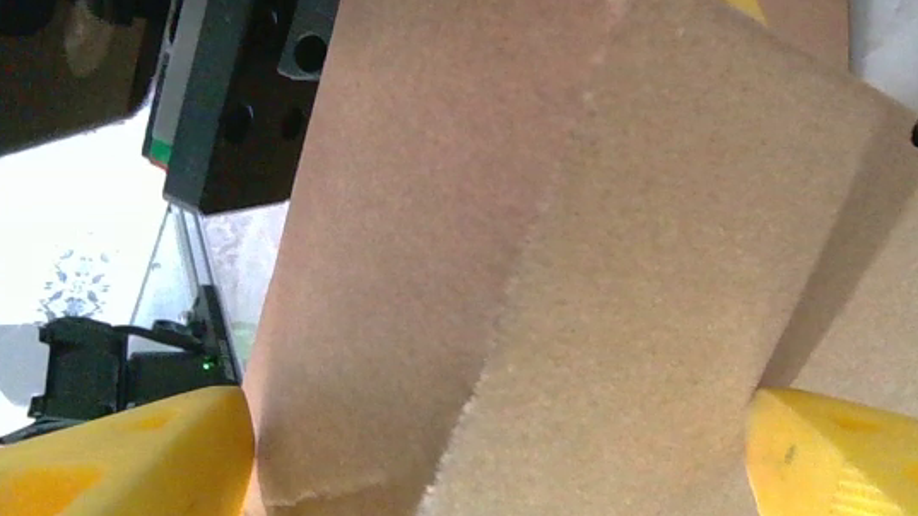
For the fingertips to meet the cardboard at <590, 211>, what sideways, vertical and forward/back shift is required? [mm]
8 mm right, 40 mm up and 11 mm back from the fingertips.

